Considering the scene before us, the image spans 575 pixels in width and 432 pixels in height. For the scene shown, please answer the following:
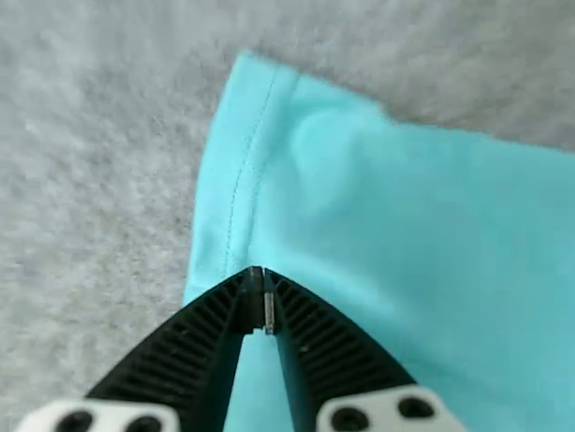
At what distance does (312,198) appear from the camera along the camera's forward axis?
0.134 meters

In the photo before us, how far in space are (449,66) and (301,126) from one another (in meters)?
0.049

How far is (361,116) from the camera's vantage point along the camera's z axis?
12.9 cm

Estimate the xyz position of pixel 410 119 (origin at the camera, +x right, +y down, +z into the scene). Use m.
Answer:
(0.039, -0.031, 0.133)

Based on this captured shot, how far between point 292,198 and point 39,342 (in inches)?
4.34

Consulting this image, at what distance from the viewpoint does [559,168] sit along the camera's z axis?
13.4cm

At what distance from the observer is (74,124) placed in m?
0.130

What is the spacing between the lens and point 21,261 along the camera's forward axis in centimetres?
14.5

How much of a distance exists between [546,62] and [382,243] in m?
0.074

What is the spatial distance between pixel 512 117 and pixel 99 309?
0.511 ft

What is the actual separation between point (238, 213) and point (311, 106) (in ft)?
0.134

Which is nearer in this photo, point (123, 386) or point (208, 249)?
point (123, 386)

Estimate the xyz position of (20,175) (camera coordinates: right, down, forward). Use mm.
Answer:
(-87, -13, 135)

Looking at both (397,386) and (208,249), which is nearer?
(397,386)

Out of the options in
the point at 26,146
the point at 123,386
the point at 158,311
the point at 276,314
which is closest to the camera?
the point at 123,386

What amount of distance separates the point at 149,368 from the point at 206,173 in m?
0.065

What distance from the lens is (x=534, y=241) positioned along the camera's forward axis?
0.137 m

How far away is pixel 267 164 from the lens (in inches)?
5.16

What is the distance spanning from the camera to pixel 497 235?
137mm

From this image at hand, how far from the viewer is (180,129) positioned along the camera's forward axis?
0.132 meters

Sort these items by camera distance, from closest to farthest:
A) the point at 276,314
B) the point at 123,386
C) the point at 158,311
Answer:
the point at 123,386 < the point at 276,314 < the point at 158,311

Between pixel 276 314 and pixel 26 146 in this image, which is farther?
pixel 26 146

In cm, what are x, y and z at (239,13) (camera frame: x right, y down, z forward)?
(-1.4, -5.9, 12.2)
